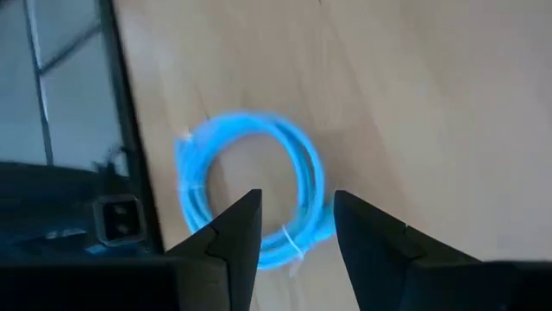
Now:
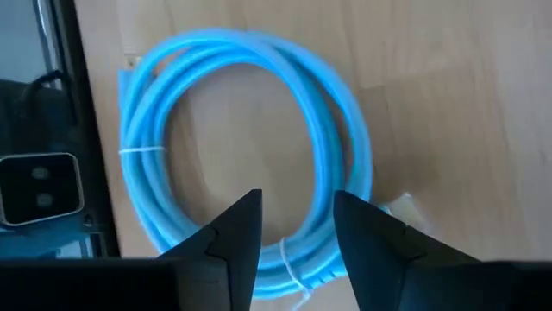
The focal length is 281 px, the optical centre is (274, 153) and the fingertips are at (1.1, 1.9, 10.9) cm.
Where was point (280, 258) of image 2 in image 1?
[285, 231]
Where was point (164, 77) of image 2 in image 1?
[208, 143]
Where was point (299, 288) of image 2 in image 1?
[297, 252]
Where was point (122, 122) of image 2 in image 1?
[178, 172]
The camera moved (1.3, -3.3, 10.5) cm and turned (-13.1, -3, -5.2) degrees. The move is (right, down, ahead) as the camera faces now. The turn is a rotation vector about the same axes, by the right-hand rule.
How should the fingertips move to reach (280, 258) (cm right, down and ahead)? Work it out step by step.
Match in image 1: (285, 231)
Lens distortion: small
Without the rotation = (285, 231) rotated by (13.1, 3, 5.2) degrees = (295, 166)
Disparity in y = 166 - 258 = -92 px
Pixels from centre = 166 - 153 = 13 px
Depth = (focal length * move down - pixels from centre * move ahead) / disparity = (281 * (-3.3) - 13 * 10.5) / (-92) = (-927.3 - 136.5) / (-92) = -1063.8 / (-92) = 11.6 cm
Right of the camera = (x - centre x) * depth / focal length = (280 - 274) * 11.6 / 281 = 0.2 cm
Down from the camera = (y - centre y) * depth / focal length = (258 - 153) * 11.6 / 281 = 4.3 cm
From the fingertips = (right, down, depth) - fingertips = (0.2, 4.3, 11.6) - (1.1, 1.9, 10.9) = (-0.9, 2.4, 0.7) cm
Between the fingers? no
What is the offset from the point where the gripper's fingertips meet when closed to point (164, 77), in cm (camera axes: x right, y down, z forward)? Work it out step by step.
Match in image 1: (208, 143)
Lens distortion: small
Without the rotation = (208, 143) rotated by (13.1, 3, 5.2) degrees = (225, 72)
Disparity in x = 225 - 164 = 61 px
Pixels from centre = 225 - 274 = -49 px
Depth = (focal length * move right - pixels from centre * move ahead) / disparity = (281 * 1.3 - (-49) * 10.5) / 61 = (365.3 - (-514.5)) / 61 = 879.8 / 61 = 14.4 cm
Right of the camera = (x - centre x) * depth / focal length = (164 - 274) * 14.4 / 281 = -5.6 cm
Down from the camera = (y - centre y) * depth / focal length = (77 - 153) * 14.4 / 281 = -3.9 cm
From the fingertips = (right, down, depth) - fingertips = (-5.6, -3.9, 14.4) - (1.1, 1.9, 10.9) = (-6.7, -5.8, 3.5) cm
Between the fingers? no
